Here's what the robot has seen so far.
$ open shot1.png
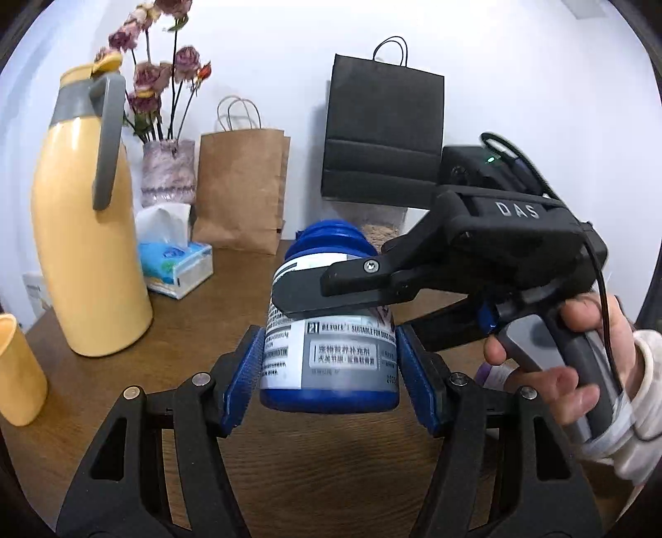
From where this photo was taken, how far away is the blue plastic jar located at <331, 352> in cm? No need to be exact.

9 centimeters

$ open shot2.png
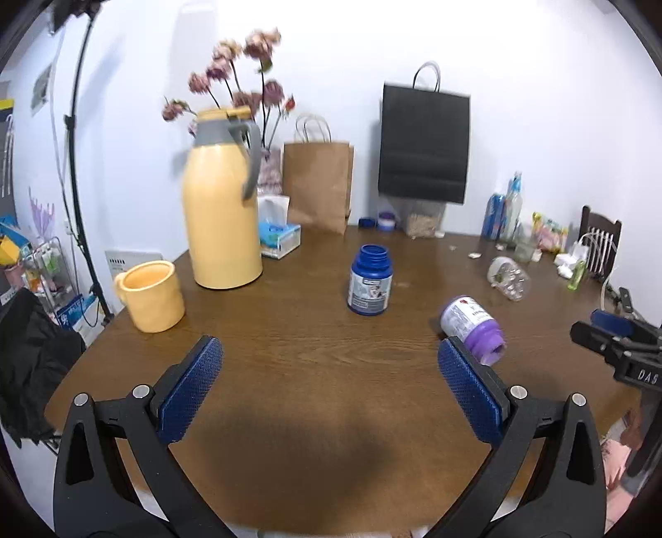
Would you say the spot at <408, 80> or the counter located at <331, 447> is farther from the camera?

the spot at <408, 80>

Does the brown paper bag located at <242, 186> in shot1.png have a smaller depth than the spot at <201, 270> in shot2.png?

no

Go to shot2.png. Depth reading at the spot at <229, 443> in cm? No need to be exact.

19 centimeters

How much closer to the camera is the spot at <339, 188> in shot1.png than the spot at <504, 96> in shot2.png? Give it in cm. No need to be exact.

9 centimeters

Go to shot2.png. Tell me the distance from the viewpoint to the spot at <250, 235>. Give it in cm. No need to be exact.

43 centimeters

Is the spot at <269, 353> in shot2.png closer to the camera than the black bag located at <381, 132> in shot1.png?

yes

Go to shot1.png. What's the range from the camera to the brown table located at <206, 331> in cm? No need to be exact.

27 centimeters

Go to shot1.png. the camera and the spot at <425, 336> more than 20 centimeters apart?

no

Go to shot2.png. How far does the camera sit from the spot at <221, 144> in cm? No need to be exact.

35 centimeters

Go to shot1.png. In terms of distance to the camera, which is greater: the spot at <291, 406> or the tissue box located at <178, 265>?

the tissue box located at <178, 265>

